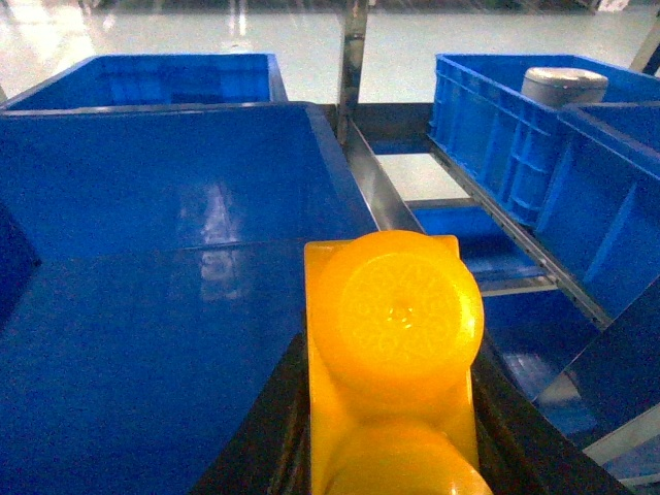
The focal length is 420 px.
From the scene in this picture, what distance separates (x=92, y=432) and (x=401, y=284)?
1.171 ft

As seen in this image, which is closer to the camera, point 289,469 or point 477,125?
point 289,469

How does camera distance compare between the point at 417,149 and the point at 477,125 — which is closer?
the point at 477,125

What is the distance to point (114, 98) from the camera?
78.5 cm

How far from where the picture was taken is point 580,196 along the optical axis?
0.479 meters

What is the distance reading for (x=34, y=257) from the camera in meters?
0.464

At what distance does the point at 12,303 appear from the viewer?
0.421 meters

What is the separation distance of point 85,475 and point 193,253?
250 mm

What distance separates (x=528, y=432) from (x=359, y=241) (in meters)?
0.041

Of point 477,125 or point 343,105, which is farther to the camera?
point 343,105

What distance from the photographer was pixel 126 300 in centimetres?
43.2

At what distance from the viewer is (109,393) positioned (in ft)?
1.155

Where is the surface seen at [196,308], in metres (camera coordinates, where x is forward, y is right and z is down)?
(0.426, -0.146, 0.055)

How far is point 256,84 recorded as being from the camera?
0.804 m

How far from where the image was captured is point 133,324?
0.409 metres

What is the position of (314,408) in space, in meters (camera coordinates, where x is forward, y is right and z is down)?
(0.073, -0.004, 0.027)

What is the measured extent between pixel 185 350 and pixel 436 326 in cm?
36.7

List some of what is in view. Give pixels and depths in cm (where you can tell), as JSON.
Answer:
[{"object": "large blue bin", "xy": [155, 185]}, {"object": "yellow block", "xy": [396, 321], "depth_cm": 6.7}]
